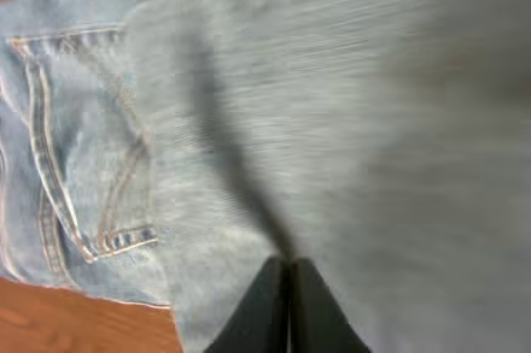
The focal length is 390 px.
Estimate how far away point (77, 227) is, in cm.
24.3
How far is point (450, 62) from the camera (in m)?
0.157
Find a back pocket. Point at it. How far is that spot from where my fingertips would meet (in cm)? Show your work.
Where the fingertips would meet: pixel (286, 278), depth ≈ 9.5 cm
Back pocket: pixel (88, 142), depth ≈ 23.6 cm
Ahead = object depth - fingertip depth = 23.6 - 9.5 = 14.1 cm
Right of the fingertips ≈ -12.0 cm
Down from the fingertips ≈ -3.0 cm
Total distance = sqrt(ahead^2 + right^2 + down^2) = sqrt(14.1^2 + (-12.0)^2 + (-3.0)^2) = 18.8 cm
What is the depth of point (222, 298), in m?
0.218
